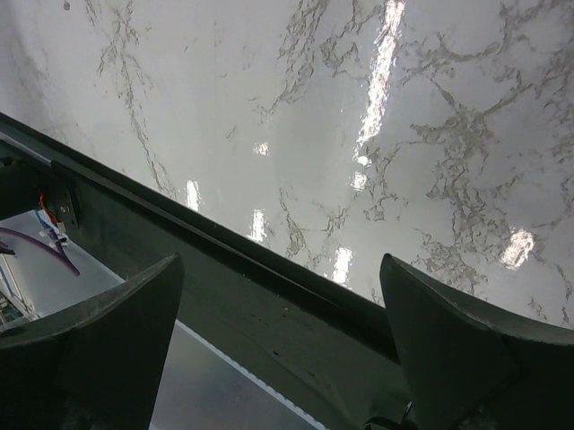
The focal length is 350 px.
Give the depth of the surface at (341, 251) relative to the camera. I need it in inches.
8.6 inches
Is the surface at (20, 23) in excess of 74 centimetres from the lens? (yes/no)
no
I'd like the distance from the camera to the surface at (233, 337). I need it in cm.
32.9 centimetres
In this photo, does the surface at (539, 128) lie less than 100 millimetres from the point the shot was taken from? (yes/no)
no
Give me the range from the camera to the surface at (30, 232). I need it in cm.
57.3 centimetres
